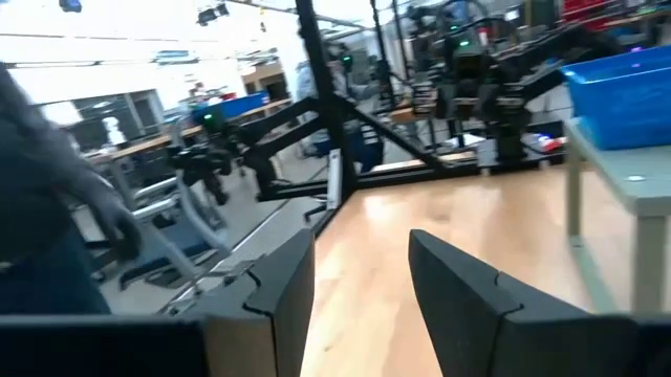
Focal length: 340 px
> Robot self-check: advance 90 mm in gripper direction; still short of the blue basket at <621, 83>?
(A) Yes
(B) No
(A)
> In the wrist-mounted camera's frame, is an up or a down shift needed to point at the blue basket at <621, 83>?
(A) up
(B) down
(A)
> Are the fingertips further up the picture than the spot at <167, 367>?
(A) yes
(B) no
(A)
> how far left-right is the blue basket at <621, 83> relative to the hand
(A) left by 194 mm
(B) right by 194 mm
(B)
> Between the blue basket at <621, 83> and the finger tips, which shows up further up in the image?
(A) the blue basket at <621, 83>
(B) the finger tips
(A)
